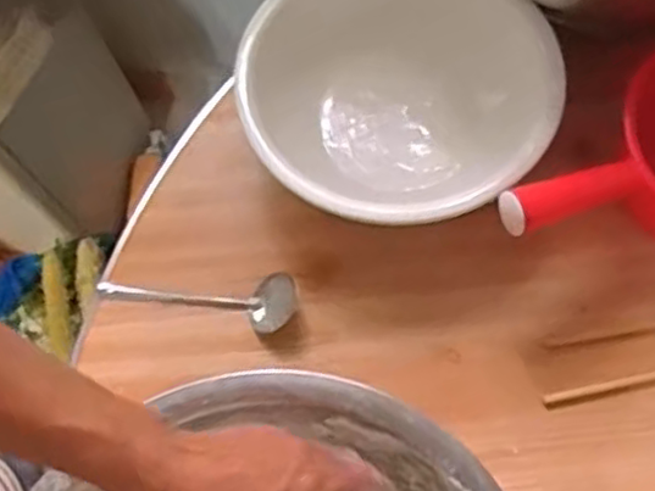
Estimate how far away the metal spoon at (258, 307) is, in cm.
66.0
